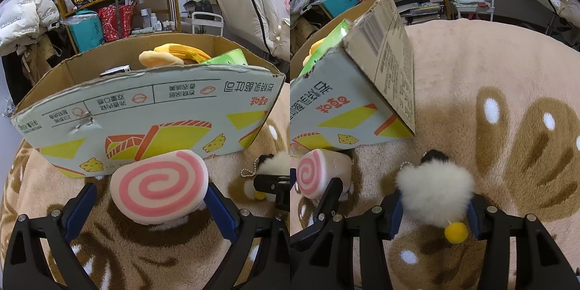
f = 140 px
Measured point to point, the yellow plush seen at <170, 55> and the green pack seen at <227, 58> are 6.0 cm apart.
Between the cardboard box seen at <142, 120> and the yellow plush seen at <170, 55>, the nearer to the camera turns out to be the cardboard box.
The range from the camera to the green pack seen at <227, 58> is 8.8 cm.
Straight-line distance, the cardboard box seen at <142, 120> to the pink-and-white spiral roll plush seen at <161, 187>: 4.9 cm.
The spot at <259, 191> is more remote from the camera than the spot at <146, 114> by 2.1 cm.
